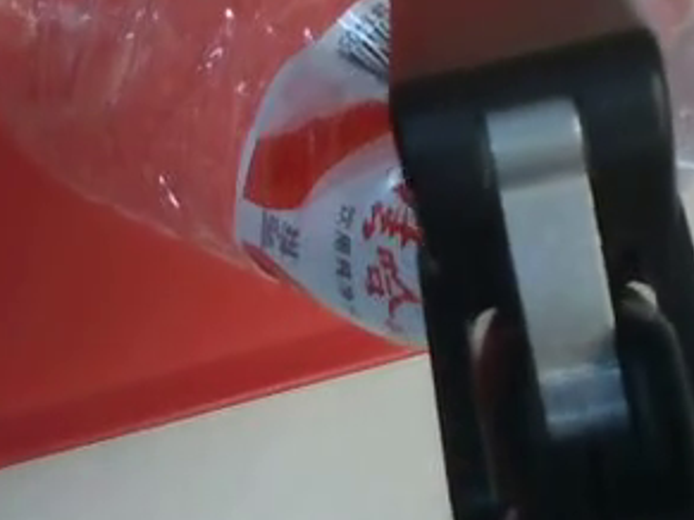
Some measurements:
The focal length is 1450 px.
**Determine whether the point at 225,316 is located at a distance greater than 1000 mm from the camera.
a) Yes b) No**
b)

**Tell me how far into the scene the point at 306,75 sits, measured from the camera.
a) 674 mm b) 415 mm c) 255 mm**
c)

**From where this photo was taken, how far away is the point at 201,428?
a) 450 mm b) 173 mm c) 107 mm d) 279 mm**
a)

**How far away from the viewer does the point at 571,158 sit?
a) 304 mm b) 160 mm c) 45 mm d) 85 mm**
b)

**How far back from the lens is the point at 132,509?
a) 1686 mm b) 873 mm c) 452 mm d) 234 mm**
c)

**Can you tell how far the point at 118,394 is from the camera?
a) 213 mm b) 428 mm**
b)

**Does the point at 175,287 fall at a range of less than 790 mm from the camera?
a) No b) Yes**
b)

